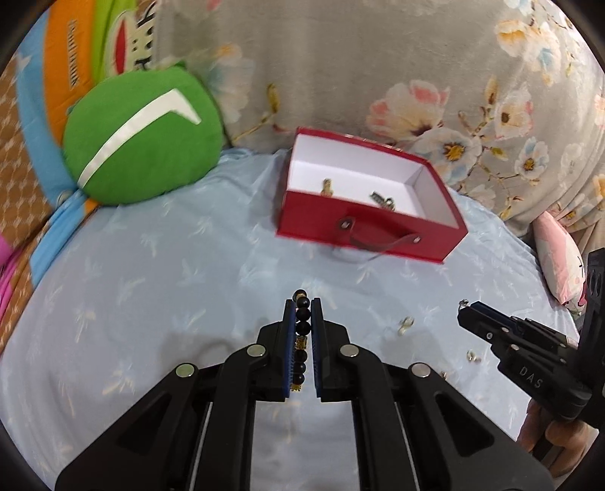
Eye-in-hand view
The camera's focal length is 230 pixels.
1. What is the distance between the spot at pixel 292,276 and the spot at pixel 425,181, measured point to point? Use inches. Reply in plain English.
The distance from the spot at pixel 292,276 to the spot at pixel 425,181 is 16.1 inches.
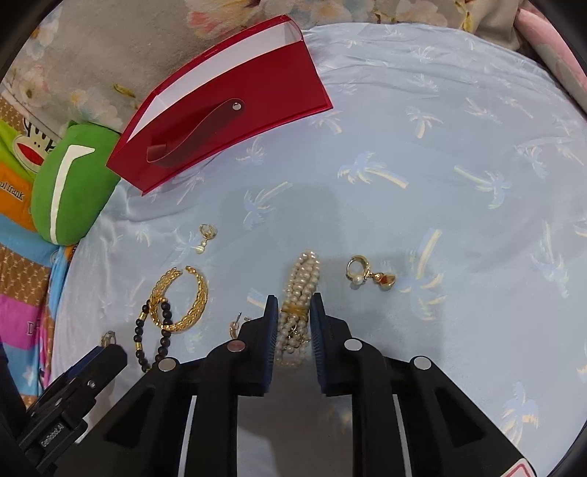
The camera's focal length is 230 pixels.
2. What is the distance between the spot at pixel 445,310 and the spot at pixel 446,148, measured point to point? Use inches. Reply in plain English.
The distance from the spot at pixel 445,310 to the spot at pixel 446,148 is 5.3 inches.
